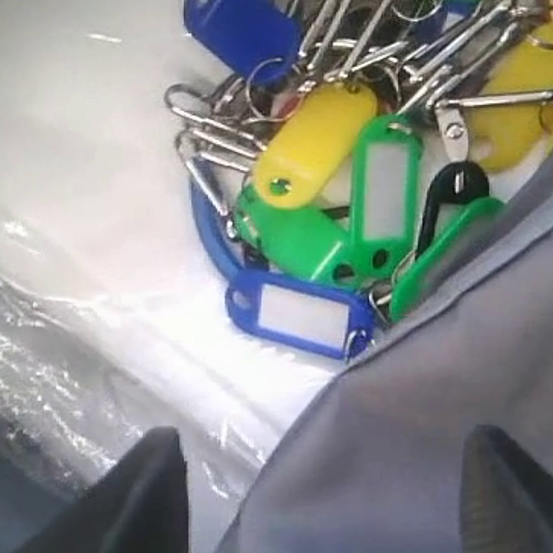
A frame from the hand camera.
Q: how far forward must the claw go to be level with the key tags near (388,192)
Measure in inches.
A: Something like 4.6 in.
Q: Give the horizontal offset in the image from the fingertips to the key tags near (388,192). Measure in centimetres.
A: Approximately 2.0 cm right.
